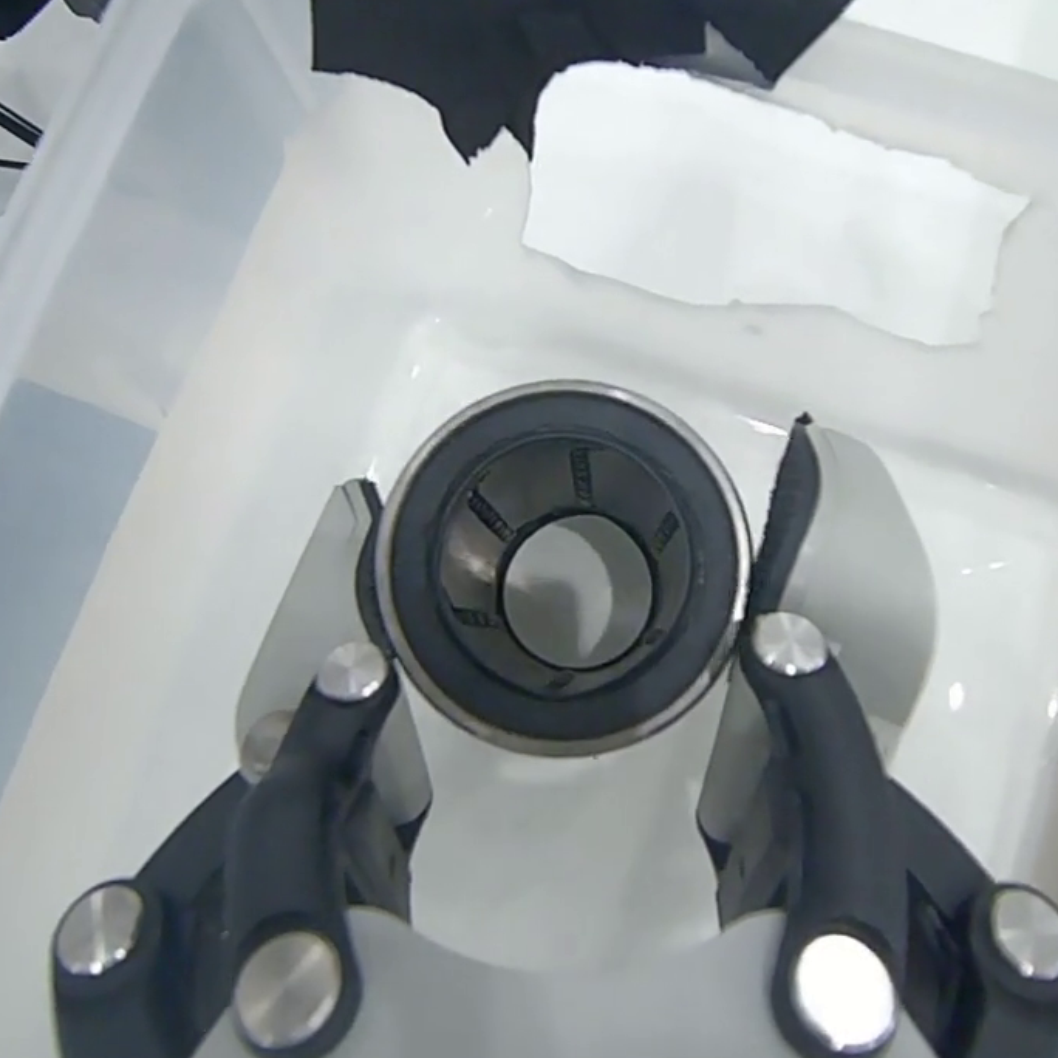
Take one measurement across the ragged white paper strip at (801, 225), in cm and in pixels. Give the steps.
Actual span ~ 7.1 cm
Opposite edges: (535, 140), (991, 287)
Span in pixels = sqrt((991 - 535)**2 + (287 - 140)**2) = 479 px
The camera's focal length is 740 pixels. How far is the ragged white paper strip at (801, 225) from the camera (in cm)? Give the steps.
Depth = focal length * actual span / span in pixels = 740 * 7.1 / 479 = 11.0 cm
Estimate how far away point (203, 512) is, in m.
0.172
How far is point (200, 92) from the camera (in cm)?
9.6
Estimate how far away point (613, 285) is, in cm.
14.6
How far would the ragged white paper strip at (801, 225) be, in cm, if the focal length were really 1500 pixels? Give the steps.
Depth = focal length * actual span / span in pixels = 1500 * 7.1 / 479 = 22.2 cm
